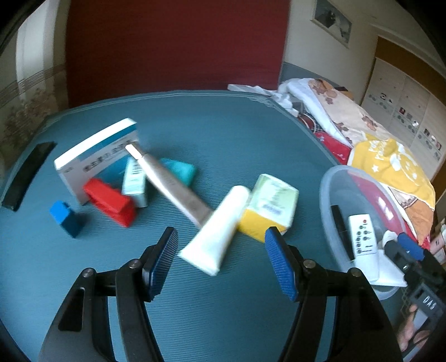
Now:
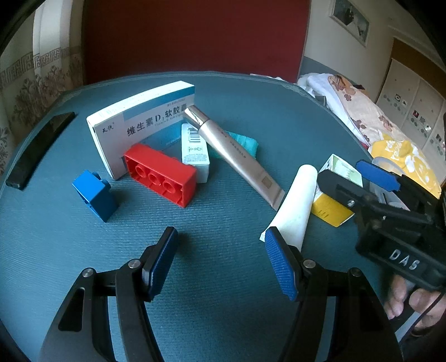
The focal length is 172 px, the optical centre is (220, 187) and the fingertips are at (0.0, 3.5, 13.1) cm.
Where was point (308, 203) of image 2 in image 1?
[232, 222]
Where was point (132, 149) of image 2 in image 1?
[88, 183]
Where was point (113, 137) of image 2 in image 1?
[74, 175]
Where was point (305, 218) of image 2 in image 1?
[226, 237]
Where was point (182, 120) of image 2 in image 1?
[128, 154]
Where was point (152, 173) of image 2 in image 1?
[101, 202]
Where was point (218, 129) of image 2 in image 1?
[151, 161]
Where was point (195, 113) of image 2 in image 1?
[136, 148]
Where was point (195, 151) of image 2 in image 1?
[134, 182]
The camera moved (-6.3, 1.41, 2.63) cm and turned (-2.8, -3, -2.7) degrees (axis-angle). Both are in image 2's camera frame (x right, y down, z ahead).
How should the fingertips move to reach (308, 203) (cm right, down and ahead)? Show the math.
Match in image 1: (232, 222)
Lens distortion: too large to triangulate
Depth ≈ 14.5 cm
Right of the camera ≈ 8.3 cm
Down from the camera ≈ 1.5 cm
From the fingertips = (right, down, depth) - fingertips = (8.3, 1.5, 14.5) - (0.0, 3.5, 13.1) = (8.3, -2.0, 1.4) cm
Is that point where the fingertips would close? no
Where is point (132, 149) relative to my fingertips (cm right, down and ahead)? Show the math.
Match in image 1: (88, 183)
Lens distortion: too large to triangulate
Depth ≈ 13.2 cm
Right of the camera ≈ -7.6 cm
Down from the camera ≈ -3.2 cm
From the fingertips = (right, down, depth) - fingertips = (-7.6, -3.2, 13.2) - (0.0, 3.5, 13.1) = (-7.6, -6.7, 0.1) cm
Is that point where the fingertips would close? no
